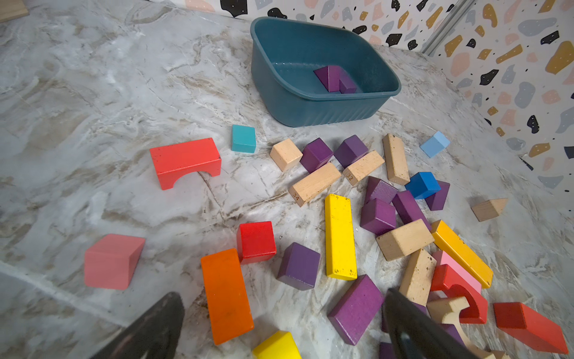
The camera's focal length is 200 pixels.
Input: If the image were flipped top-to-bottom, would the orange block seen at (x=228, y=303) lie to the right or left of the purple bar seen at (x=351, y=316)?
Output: Left
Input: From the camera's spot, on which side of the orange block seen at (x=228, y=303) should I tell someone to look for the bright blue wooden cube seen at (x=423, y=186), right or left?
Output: Right
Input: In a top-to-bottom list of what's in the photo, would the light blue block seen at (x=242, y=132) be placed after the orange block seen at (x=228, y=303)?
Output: No
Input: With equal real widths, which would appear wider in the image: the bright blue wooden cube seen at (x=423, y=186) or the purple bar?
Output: The purple bar
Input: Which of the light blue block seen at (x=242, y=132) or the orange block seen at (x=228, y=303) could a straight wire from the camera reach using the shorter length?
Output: The orange block
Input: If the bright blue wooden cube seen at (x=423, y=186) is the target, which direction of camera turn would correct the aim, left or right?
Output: Right
